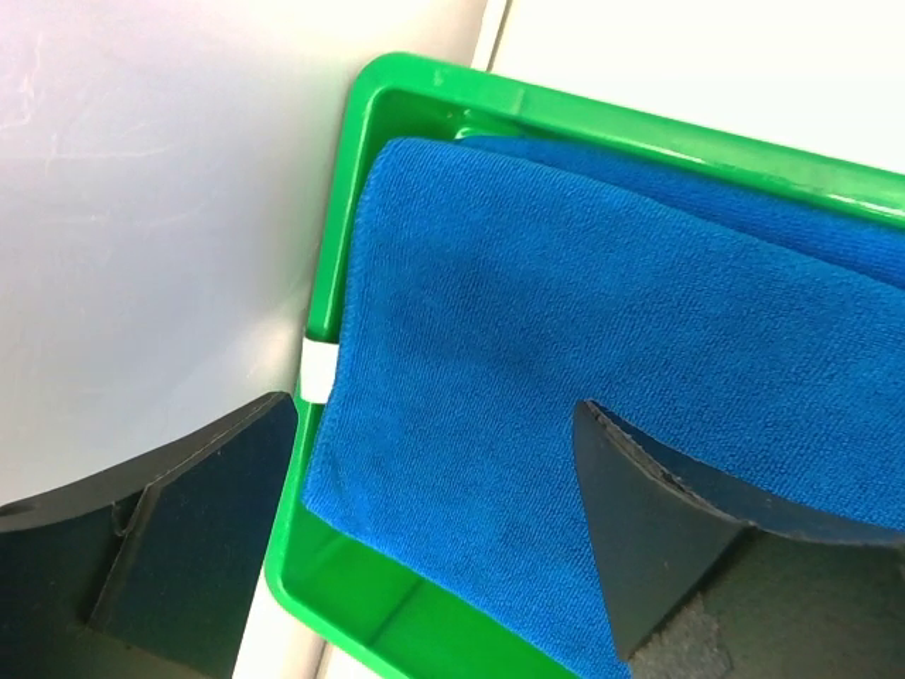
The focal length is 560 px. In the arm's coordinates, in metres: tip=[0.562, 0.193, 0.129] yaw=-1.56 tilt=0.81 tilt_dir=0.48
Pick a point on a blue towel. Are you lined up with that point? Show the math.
Blue towel: pixel (519, 289)
Where the gripper would land if lowered vertically: (497, 372)
Error right in the image ≈ 0.007 m
Error up in the image ≈ 0.029 m
Image right, in the arm's axes = (cos(yaw), sin(yaw)) = (cos(-1.56), sin(-1.56)) = (0.011, -1.000)
Image up, in the arm's axes = (-sin(yaw), cos(yaw)) = (1.000, 0.011)
Move = error right * image right + error up * image up = 0.007 * (0.011, -1.000) + 0.029 * (1.000, 0.011) = (0.029, -0.007) m
New position = tip + move = (0.562, 0.193) + (0.029, -0.007) = (0.591, 0.186) m
Length of the move = sqrt(0.029^2 + (-0.007)^2) = 0.030 m
Lined up (within 0.02 m)? 0.030 >= 0.02, so no
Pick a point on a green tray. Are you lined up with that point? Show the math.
Green tray: pixel (403, 625)
Where the gripper would land if lowered vertically: (497, 372)
Error right in the image ≈ -0.052 m
Error up in the image ≈ -0.131 m
Image right, in the arm's axes = (cos(yaw), sin(yaw)) = (cos(-1.56), sin(-1.56)) = (0.011, -1.000)
Image up, in the arm's axes = (-sin(yaw), cos(yaw)) = (1.000, 0.011)
Move = error right * image right + error up * image up = -0.052 * (0.011, -1.000) + (-0.131) * (1.000, 0.011) = (-0.132, 0.051) m
New position = tip + move = (0.562, 0.193) + (-0.132, 0.051) = (0.430, 0.244) m
Length of the move = sqrt((-0.132)^2 + 0.051^2) = 0.142 m
Lined up (within 0.02 m)? 0.142 >= 0.02, so no
